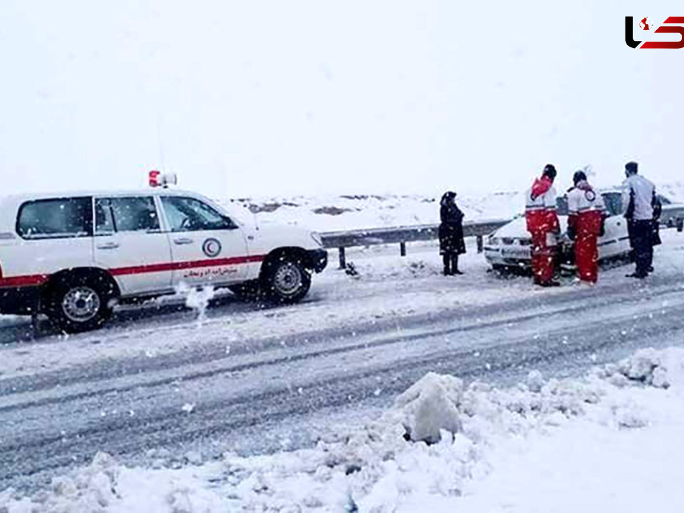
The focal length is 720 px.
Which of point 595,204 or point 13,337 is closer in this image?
point 13,337

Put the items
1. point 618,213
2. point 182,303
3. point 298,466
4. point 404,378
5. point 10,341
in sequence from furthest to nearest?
point 618,213 > point 182,303 > point 10,341 > point 404,378 > point 298,466

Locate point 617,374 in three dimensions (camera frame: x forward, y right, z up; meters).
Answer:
(5.90, 2.25, -0.96)

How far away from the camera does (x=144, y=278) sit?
983cm

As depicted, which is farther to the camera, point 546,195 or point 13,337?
point 546,195

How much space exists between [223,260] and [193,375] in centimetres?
352

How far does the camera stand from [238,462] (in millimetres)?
4677

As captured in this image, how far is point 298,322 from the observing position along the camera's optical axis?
9592mm

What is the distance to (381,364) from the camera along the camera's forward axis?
7.23m

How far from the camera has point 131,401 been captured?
631cm

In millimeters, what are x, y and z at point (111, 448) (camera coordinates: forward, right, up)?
(5138, -1648, -1370)

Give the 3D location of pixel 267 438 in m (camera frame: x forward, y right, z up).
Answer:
(5.21, -0.54, -1.32)

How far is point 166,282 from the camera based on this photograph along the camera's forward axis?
32.9 ft

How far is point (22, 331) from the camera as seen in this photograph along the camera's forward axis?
980cm

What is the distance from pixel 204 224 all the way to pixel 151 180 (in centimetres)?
111

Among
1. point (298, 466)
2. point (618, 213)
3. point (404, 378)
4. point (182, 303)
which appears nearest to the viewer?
point (298, 466)

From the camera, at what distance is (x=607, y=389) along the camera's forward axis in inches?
218

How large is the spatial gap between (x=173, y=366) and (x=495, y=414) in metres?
3.84

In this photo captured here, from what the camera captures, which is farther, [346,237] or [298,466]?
[346,237]

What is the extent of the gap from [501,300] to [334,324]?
281 cm

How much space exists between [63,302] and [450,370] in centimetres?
529

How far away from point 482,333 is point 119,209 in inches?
202

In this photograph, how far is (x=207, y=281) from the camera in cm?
1034
